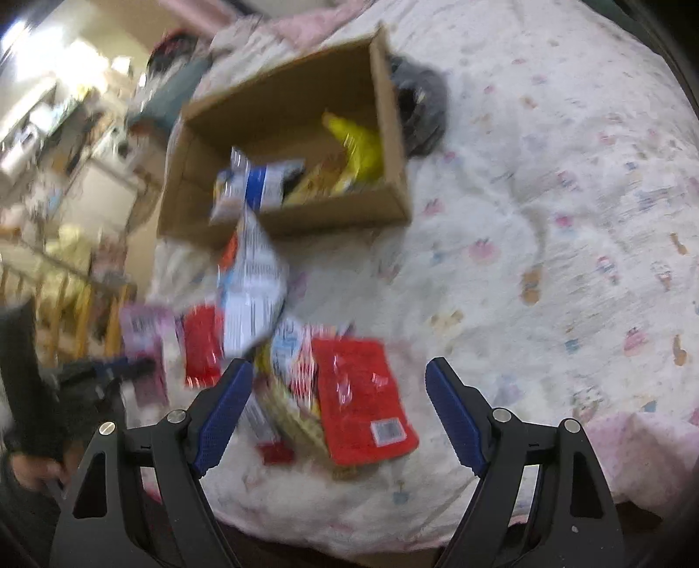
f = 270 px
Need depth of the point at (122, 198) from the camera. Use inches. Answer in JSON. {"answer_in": 75.9}
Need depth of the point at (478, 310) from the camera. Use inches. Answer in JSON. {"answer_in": 7.0}
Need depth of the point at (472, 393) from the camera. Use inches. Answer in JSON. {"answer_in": 3.2}
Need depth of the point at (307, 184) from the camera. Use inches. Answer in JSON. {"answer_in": 10.6}
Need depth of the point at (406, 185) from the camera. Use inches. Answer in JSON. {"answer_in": 9.4}
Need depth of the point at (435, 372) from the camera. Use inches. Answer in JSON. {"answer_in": 4.0}
